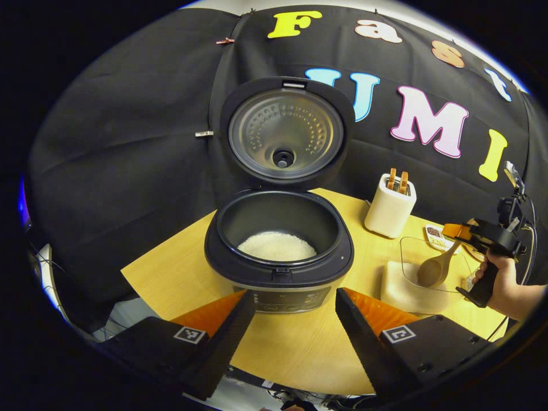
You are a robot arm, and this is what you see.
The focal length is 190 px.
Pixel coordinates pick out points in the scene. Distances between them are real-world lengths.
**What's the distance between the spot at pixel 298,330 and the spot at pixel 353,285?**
~6.4 inches

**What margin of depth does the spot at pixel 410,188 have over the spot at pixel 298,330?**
~9.0 inches

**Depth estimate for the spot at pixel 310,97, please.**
~9.0 inches

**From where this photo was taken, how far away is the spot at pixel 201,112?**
~30.4 inches

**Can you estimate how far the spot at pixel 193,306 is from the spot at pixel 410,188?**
~26.7 inches

